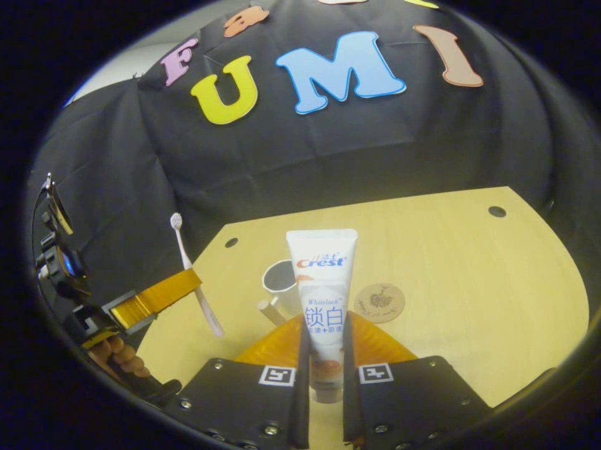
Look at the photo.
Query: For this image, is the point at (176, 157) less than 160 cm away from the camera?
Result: yes
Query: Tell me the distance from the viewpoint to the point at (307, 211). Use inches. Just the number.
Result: 27.6
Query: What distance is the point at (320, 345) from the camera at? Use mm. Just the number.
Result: 113
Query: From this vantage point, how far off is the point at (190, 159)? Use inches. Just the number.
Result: 30.9
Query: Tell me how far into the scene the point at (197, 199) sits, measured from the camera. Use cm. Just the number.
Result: 90.2
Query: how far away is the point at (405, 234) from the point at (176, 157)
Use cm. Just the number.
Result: 101.4
